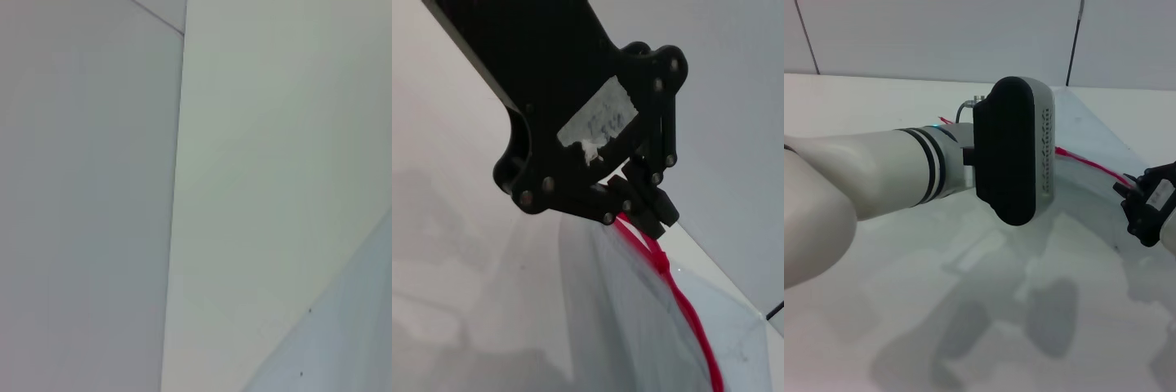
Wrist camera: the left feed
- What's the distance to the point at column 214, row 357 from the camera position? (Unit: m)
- 0.424 m
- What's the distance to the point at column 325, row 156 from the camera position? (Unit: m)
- 0.369 m
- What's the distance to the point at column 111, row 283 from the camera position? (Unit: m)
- 0.462 m
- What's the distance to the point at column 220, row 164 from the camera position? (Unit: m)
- 0.460 m
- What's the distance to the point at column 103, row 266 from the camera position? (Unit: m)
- 0.460 m
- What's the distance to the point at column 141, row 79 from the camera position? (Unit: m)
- 0.508 m
